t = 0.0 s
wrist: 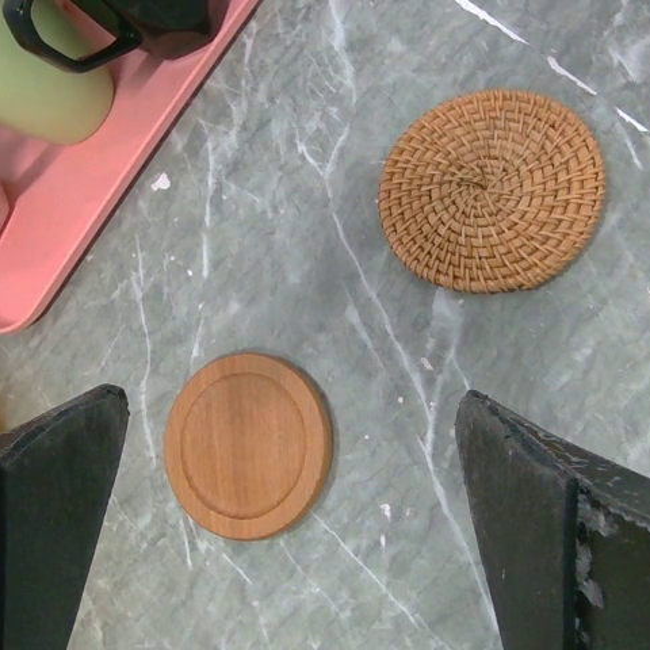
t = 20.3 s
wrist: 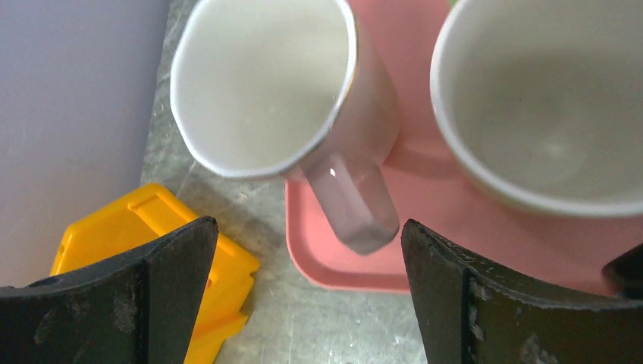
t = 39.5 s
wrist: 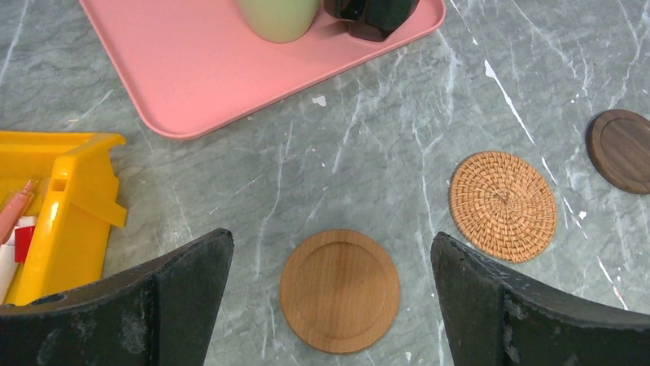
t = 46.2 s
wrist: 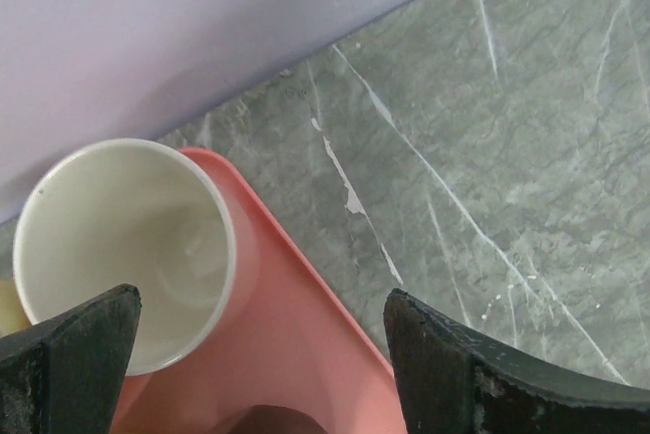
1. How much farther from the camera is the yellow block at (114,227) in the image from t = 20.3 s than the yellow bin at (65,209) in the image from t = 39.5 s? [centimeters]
5.2 centimeters
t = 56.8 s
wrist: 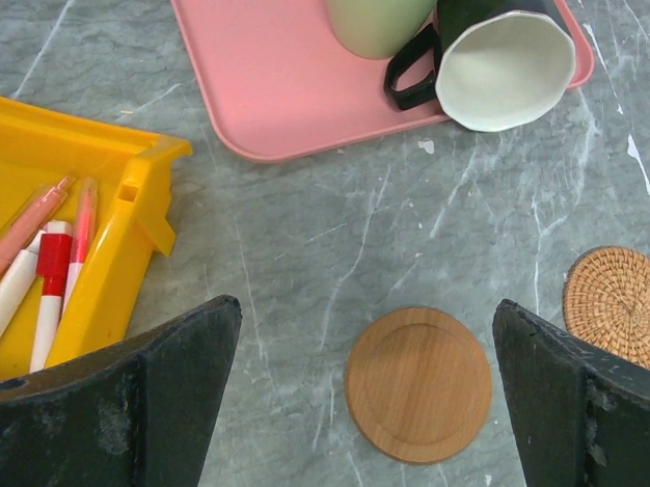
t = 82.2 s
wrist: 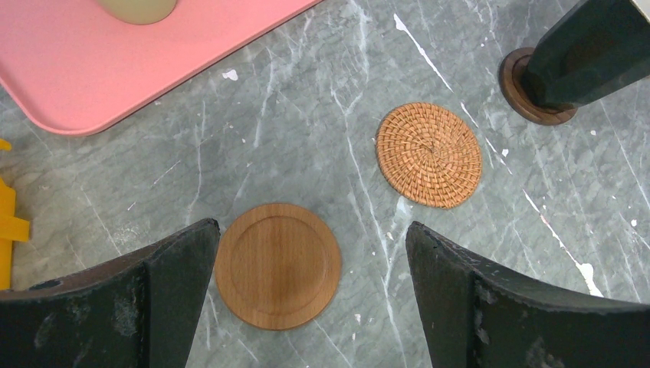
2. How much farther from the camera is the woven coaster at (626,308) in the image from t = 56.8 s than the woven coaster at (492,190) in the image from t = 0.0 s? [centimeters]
5.3 centimeters
